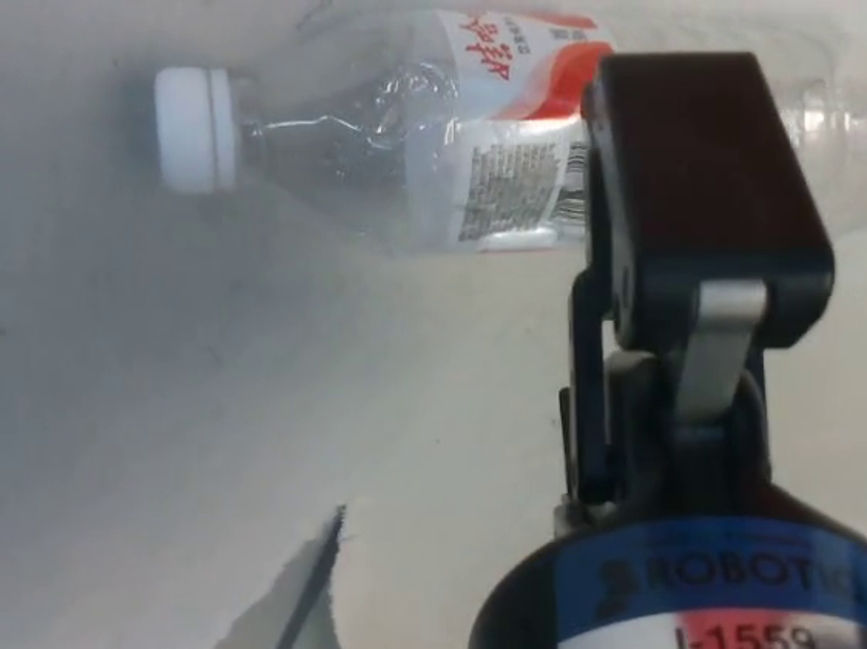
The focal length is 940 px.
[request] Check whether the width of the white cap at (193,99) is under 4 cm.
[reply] Yep.
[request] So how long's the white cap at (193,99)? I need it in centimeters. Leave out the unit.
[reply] 3.1
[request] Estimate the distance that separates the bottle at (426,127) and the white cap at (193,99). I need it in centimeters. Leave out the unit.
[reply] 5.8
